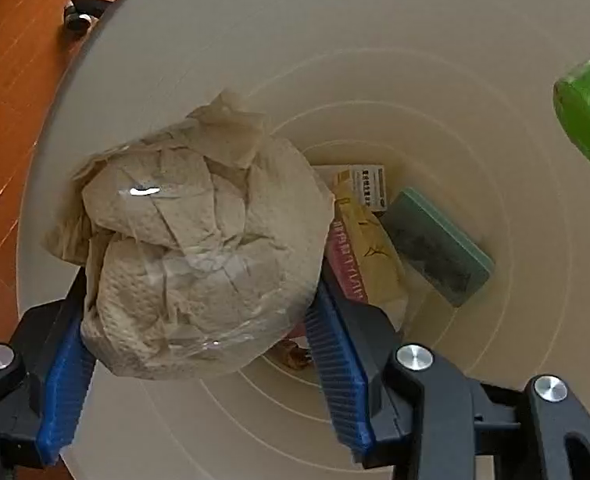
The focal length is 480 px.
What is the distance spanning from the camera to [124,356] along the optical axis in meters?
0.083

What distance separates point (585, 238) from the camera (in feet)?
0.641

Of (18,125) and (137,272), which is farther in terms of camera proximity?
(18,125)

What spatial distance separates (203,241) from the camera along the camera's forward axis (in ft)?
0.267

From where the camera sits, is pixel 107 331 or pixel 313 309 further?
pixel 313 309

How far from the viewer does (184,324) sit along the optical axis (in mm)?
85

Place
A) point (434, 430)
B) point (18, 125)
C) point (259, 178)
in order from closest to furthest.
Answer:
point (434, 430)
point (259, 178)
point (18, 125)

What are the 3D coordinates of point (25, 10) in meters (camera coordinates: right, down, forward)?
(-0.574, -0.486, 0.836)

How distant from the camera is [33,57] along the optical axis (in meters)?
0.836

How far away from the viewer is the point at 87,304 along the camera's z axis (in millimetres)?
84

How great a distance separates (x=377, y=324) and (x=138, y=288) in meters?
0.045

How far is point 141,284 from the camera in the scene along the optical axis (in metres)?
0.081

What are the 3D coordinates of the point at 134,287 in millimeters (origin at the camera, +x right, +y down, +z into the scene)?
(-27, 9, 81)

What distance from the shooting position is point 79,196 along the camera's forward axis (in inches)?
3.32

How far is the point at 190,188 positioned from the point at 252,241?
0.047ft

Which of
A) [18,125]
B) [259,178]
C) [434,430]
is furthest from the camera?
[18,125]

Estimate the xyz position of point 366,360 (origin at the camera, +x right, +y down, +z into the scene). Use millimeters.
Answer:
(13, 21, 81)

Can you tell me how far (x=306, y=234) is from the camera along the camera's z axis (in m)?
0.094

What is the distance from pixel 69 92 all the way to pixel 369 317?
0.094m

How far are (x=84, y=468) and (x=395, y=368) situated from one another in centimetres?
14.2

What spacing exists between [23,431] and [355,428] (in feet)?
0.165

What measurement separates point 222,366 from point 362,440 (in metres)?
0.036

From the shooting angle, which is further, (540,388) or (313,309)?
(313,309)
